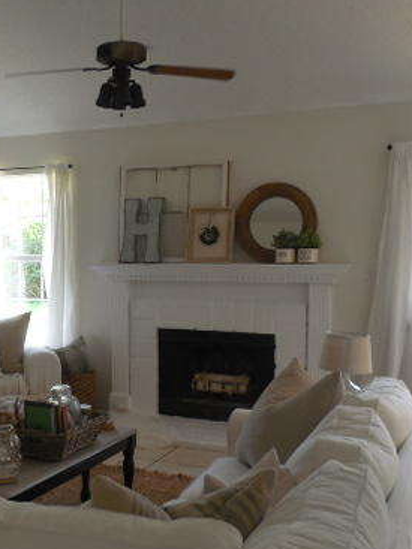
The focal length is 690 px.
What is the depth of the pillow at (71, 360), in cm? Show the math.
Endpoints: (77, 337), (88, 372)
Physical size ≈ 32.1 cm
Size in pixels = √((88 - 77)² + (372 - 337)²) = 37 px
Depth = focal length × physical size / size in pixels = 690 × 32.1 / 37 = 598.6 cm
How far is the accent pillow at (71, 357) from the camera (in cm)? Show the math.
Endpoints: (77, 337), (88, 372)
Physical size ≈ 32.1 cm
Size in pixels = √((88 - 77)² + (372 - 337)²) = 37 px
Depth = focal length × physical size / size in pixels = 690 × 32.1 / 37 = 598.6 cm
